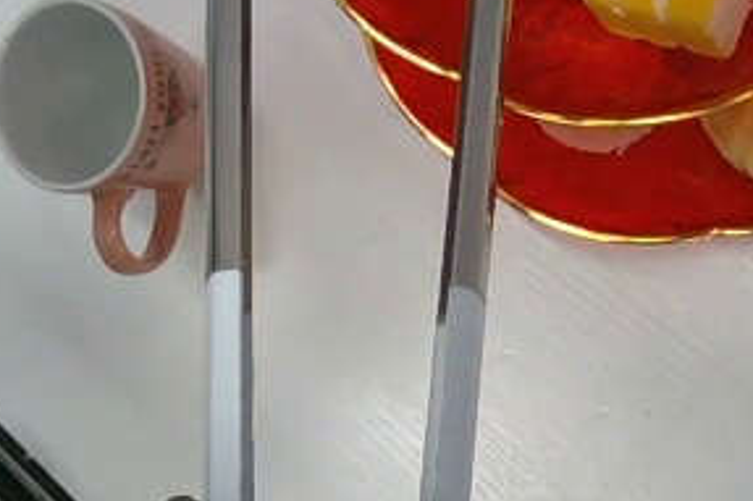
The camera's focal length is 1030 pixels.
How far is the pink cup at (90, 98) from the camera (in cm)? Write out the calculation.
Physical size ≈ 9.3 cm
Endpoints: (17, 21), (184, 198)
Apparent size = √((184 − 17)² + (198 − 21)²) = 243 px
Depth = focal length × physical size / apparent size = 1030 × 9.3 / 243 = 39.4 cm
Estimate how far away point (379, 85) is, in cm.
41.4
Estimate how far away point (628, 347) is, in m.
0.39
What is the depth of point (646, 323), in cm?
38.4
